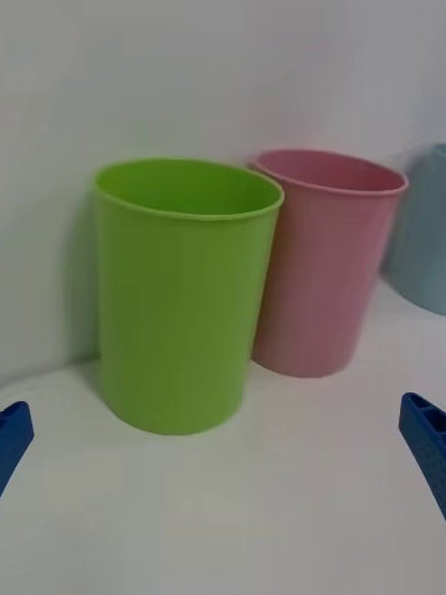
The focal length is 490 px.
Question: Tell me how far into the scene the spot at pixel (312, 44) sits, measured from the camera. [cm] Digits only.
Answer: 52.5

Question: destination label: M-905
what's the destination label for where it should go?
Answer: M-905

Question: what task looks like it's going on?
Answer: probably reaching for a bin

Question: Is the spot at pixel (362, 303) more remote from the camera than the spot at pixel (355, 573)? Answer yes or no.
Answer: yes

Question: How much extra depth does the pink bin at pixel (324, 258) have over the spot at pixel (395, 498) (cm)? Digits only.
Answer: 6.5

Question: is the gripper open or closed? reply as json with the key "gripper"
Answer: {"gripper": "open"}

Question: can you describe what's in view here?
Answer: a few plastic bins or cups stand in a row on a white surface against a plain pale wall. there's a green one in front, a pink one just behind it and a light blue one partly cut off at the right edge. two dark blue gripper fingers poke in from the left and right sides.

